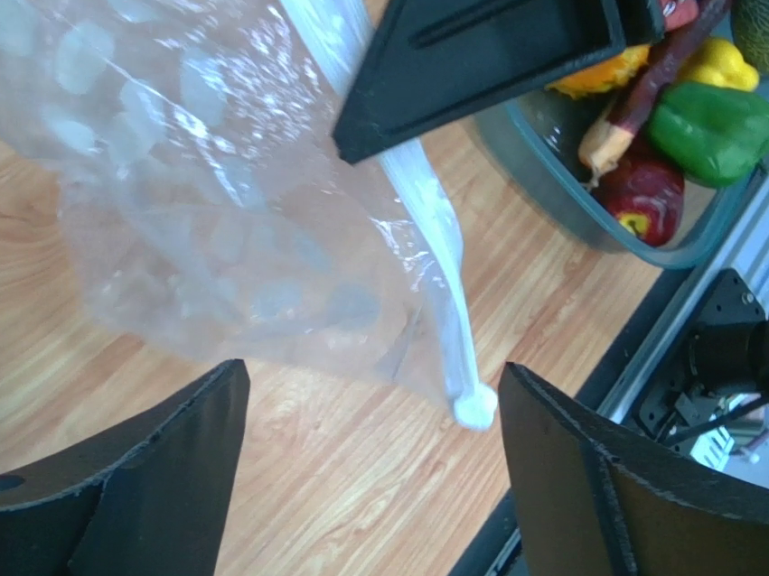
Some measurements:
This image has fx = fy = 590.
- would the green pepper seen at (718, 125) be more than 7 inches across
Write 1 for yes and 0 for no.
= 0
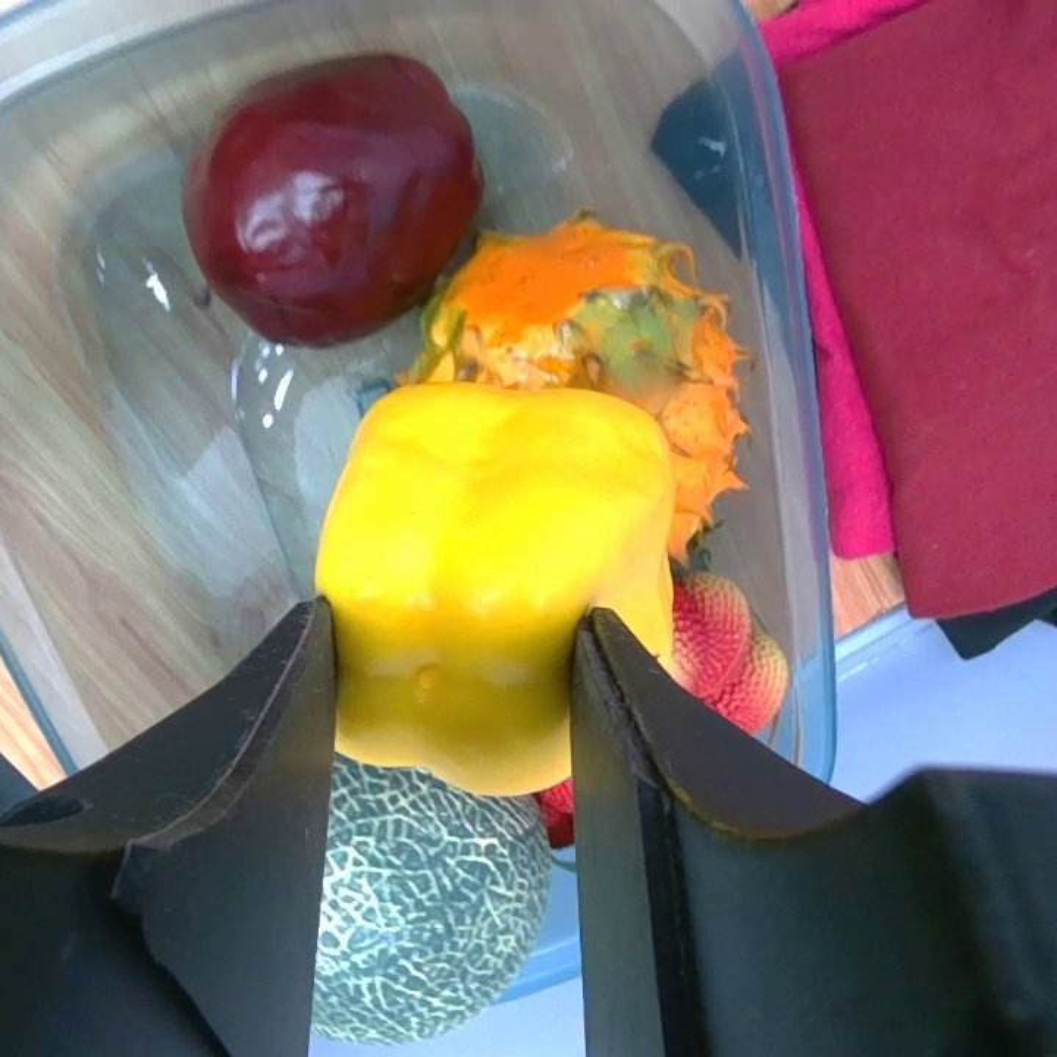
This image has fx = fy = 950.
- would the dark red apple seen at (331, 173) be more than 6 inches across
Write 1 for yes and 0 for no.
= 0
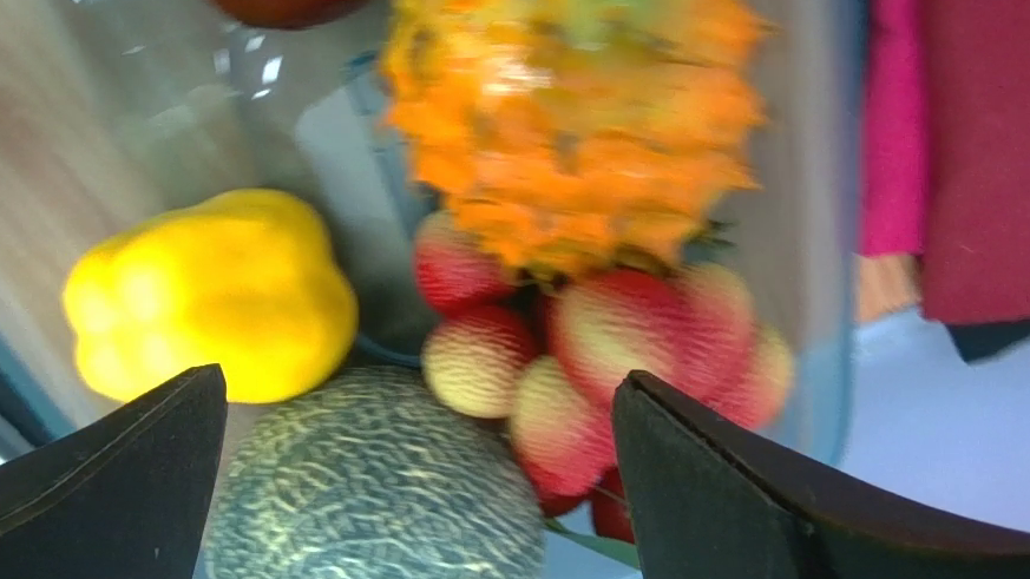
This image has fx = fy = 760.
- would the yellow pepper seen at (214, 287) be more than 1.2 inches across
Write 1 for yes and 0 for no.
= 1
